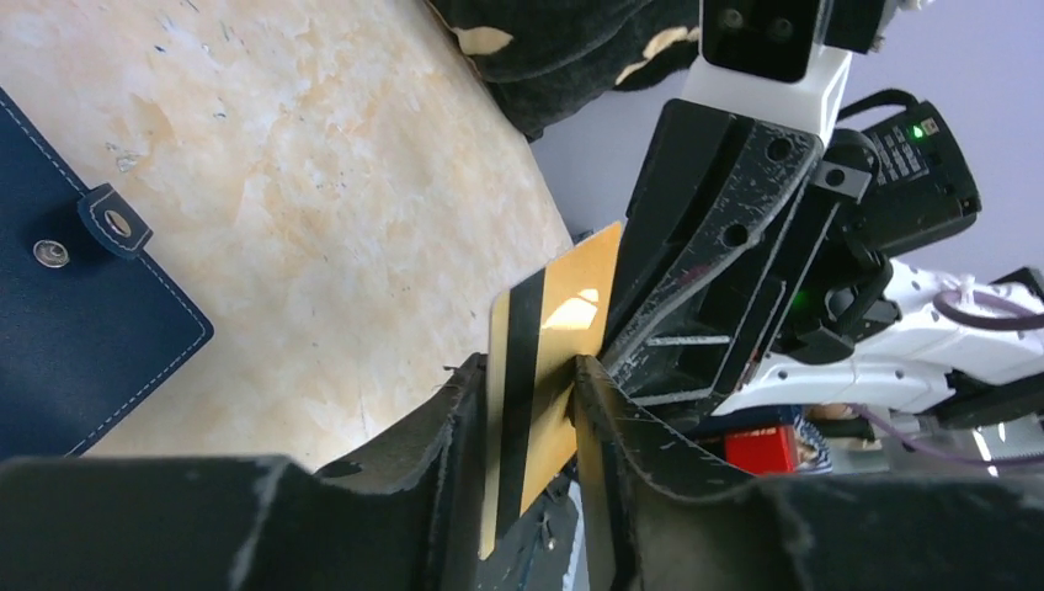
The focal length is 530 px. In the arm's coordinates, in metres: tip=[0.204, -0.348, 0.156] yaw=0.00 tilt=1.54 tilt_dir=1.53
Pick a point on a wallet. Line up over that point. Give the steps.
Wallet: at (102, 326)
Spot straight below the gripper: (530, 364)
Gap right in the image ≈ -0.064 m
Gap up in the image ≈ 0.020 m
Image right, in the arm's axes = (cos(yaw), sin(yaw)) = (cos(0.00), sin(0.00)) = (1.000, 0.000)
Image up, in the arm's axes = (-sin(yaw), cos(yaw)) = (0.000, 1.000)
Move = gap right × image right + gap up × image up = -0.064 × (1.000, 0.000) + 0.020 × (0.000, 1.000) = (-0.064, 0.020) m
New position = tip + move = (0.204, -0.348) + (-0.064, 0.020) = (0.140, -0.328) m
Distance to move = √((-0.064)² + 0.020²) = 0.067 m
Lined up already (within 0.02 m)? 0.067 ≥ 0.02, so no
